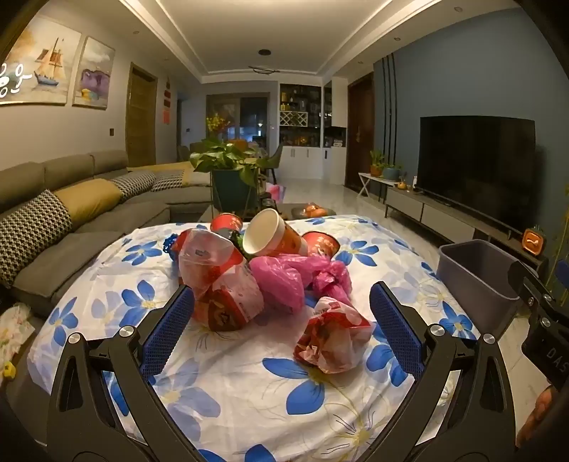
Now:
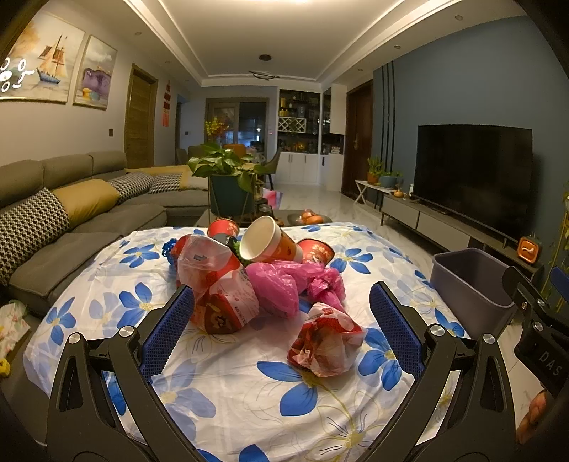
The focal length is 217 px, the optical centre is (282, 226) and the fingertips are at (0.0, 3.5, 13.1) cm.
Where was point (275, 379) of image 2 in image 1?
[281, 377]
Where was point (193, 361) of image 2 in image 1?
[196, 359]
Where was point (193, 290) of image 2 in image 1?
[194, 288]
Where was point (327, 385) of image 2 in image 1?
[334, 382]
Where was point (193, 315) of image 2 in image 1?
[195, 312]
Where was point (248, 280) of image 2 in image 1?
[252, 275]
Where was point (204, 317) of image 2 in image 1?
[207, 314]
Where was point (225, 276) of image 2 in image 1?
[228, 271]
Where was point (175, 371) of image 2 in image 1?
[178, 370]
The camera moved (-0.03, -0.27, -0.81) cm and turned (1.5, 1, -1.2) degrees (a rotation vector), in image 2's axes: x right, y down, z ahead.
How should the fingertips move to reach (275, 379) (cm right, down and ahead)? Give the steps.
In image 1: (281, 377)
Lens distortion: too large to triangulate
Depth ≈ 20.1 cm
Right of the camera ≈ -0.8 cm
Down from the camera ≈ 17.3 cm
From the fingertips = (right, down, depth) - fingertips = (-0.8, 17.3, 20.1) - (0.0, 3.5, 13.1) = (-0.8, 13.8, 7.0) cm
If I closed now, would that point be between the fingertips? no
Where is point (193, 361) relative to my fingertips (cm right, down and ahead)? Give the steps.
In image 1: (196, 359)
Lens distortion: too large to triangulate
Depth ≈ 20.6 cm
Right of the camera ≈ -10.7 cm
Down from the camera ≈ 16.1 cm
From the fingertips = (right, down, depth) - fingertips = (-10.7, 16.1, 20.6) - (0.0, 3.5, 13.1) = (-10.7, 12.6, 7.5) cm
If I closed now, would that point be between the fingertips? no
